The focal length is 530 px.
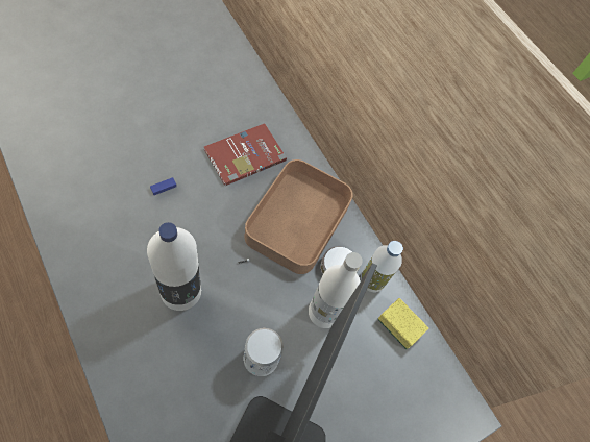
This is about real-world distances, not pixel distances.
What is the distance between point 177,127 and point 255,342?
62.3 cm

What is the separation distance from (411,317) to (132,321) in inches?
23.56

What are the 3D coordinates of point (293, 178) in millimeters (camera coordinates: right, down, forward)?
(-4, -106, 1332)

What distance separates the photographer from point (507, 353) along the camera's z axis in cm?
138.8

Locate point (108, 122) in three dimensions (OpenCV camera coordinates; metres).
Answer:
(-0.473, -0.251, 1.346)

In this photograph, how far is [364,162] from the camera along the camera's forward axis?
166.3cm

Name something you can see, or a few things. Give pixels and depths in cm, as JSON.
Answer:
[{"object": "can", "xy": [263, 351], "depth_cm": 102.4}, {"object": "bin", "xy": [297, 216], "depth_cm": 128.5}, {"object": "book", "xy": [244, 154], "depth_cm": 133.4}, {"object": "bottle", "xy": [335, 291], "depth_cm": 99.4}]

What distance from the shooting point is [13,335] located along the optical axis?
5.959 ft

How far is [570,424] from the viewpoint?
1.900 metres

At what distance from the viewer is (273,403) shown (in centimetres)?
107.9

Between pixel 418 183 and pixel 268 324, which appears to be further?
pixel 418 183

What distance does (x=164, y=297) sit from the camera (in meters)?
1.102

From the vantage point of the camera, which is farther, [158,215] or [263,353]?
[158,215]

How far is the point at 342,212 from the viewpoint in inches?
51.37

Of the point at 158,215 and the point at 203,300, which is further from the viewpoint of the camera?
the point at 158,215

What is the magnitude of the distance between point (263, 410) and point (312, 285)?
0.957 ft

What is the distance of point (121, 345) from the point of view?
3.626ft

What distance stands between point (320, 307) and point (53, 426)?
114.1 centimetres
